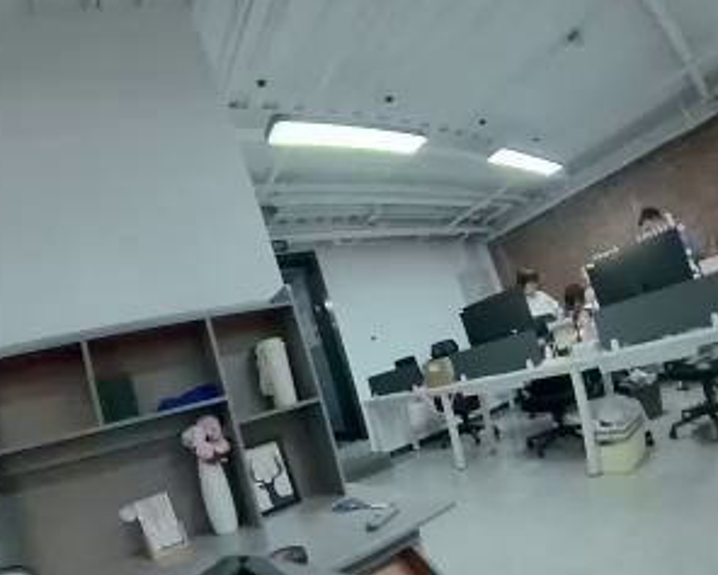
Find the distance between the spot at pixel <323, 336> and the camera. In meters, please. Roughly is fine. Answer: 4.30 meters
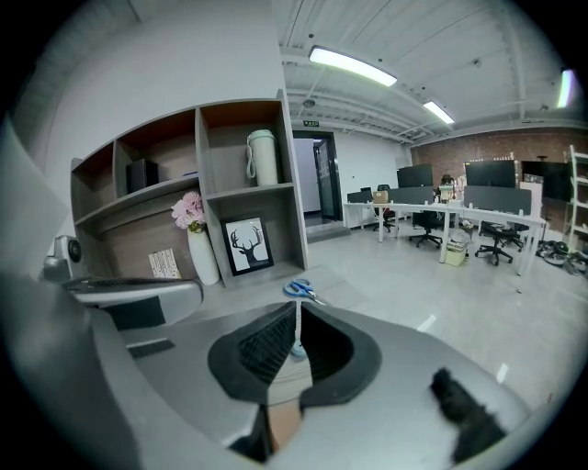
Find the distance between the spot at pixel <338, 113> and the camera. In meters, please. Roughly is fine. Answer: 2.41 meters
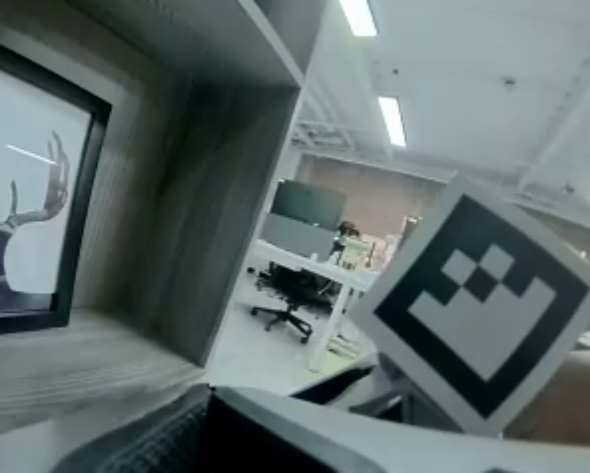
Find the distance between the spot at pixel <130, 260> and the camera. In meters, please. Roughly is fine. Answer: 0.28 meters
